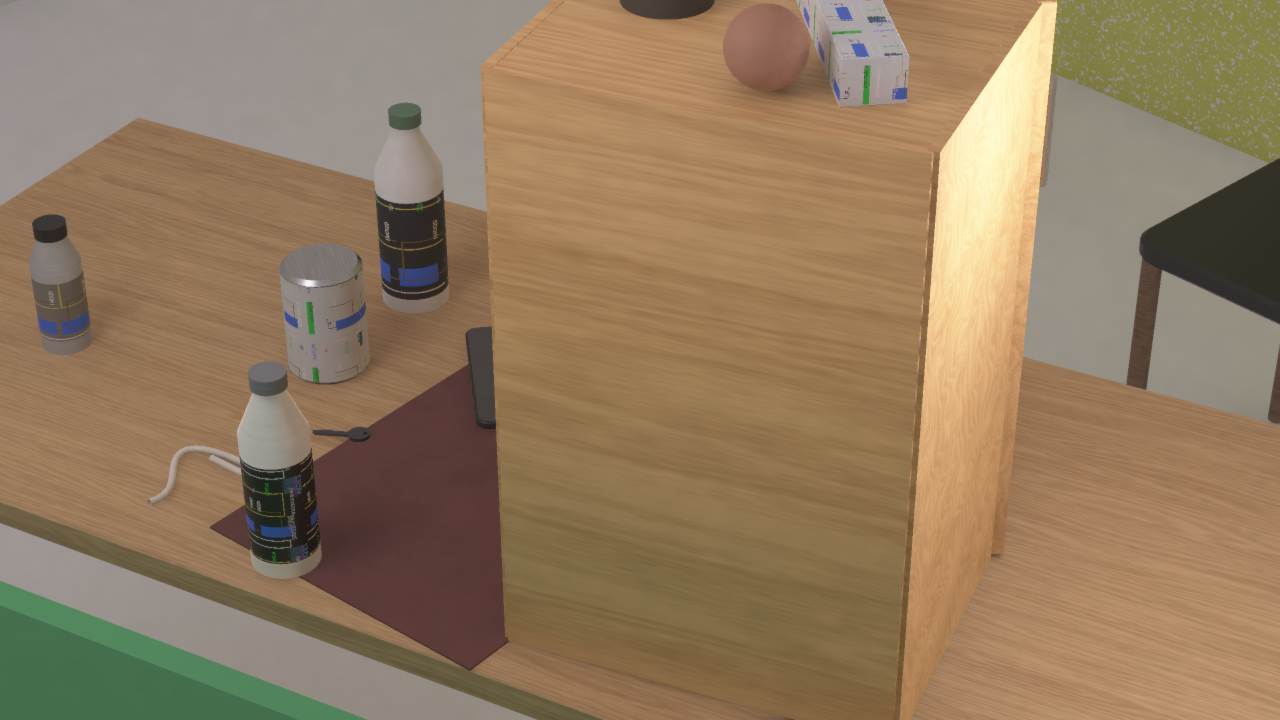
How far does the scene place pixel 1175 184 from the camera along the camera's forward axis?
14.020 feet

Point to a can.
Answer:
(324, 313)

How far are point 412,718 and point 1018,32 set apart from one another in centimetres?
167.4

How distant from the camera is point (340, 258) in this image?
216.6 centimetres

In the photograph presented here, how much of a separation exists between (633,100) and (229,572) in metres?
0.61

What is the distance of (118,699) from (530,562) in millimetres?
380

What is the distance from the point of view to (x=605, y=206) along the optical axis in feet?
5.36

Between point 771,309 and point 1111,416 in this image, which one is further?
point 1111,416

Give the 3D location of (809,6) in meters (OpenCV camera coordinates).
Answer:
(0.116, -0.242, 1.654)

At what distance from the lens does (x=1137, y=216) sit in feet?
13.71

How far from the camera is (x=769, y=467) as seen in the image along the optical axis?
5.552 feet

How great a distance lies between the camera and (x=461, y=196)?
4246 mm

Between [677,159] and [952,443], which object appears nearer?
[677,159]

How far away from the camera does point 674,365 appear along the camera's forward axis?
1680 millimetres

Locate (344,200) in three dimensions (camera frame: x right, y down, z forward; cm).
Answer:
(-30.4, -16.4, 248.3)

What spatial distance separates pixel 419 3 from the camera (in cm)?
493.0

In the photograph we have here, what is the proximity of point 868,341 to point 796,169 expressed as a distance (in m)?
0.13

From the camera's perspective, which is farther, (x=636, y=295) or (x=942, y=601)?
(x=942, y=601)
